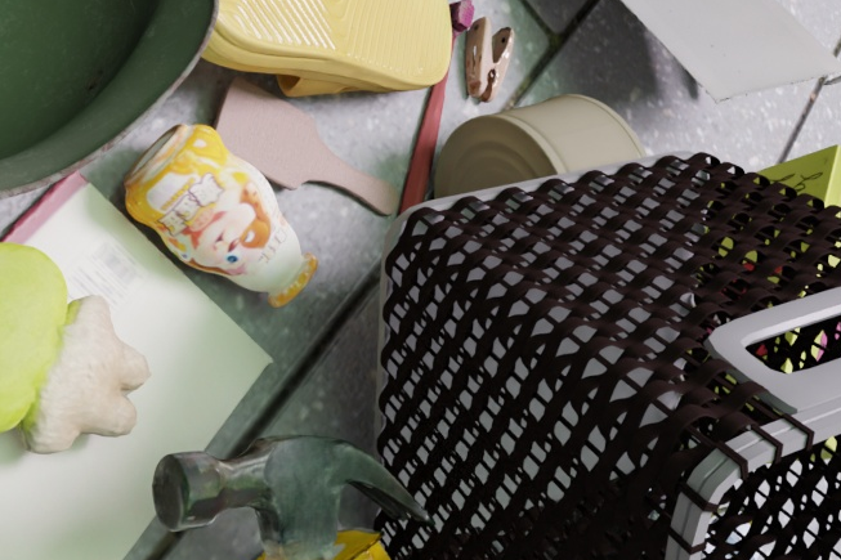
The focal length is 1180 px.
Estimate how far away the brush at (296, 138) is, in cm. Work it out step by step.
Edge pixels: (227, 88), (393, 215)
Real span across the line of sight ~ 12.5 cm
Span in the image = sqrt((393 - 227)**2 + (215 - 88)**2) = 209 px
Distance from the camera = focal length * real span / span in the image = 1180 * 12.5 / 209 = 70.6 cm
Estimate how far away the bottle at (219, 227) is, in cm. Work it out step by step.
Edge pixels: (146, 150), (299, 293)
Real span across the line of sight ~ 11.2 cm
Span in the image = sqrt((299 - 146)**2 + (293 - 150)**2) = 209 px
Distance from the camera = focal length * real span / span in the image = 1180 * 11.2 / 209 = 63.2 cm
